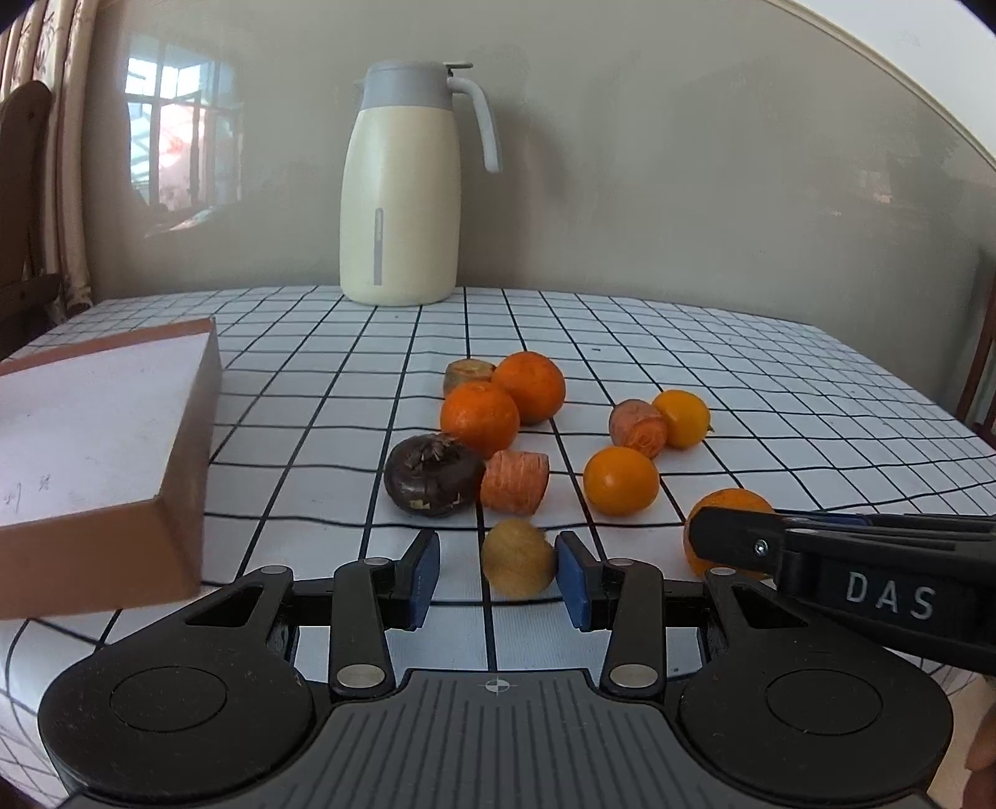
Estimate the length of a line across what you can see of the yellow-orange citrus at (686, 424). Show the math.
Physical size ≈ 3.4 cm
Endpoints: (674, 389), (694, 446)
Size in pixels = √((694 − 674)² + (446 − 389)²) = 60 px
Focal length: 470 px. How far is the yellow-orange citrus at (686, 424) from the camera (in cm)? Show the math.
Distance from the camera = focal length × physical size / size in pixels = 470 × 3.4 / 60 = 26.6 cm
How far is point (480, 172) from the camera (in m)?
0.525
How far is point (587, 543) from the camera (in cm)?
18.6
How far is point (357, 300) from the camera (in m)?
0.468
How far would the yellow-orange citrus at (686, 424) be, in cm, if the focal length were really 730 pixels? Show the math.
Distance from the camera = focal length × physical size / size in pixels = 730 × 3.4 / 60 = 41.4 cm
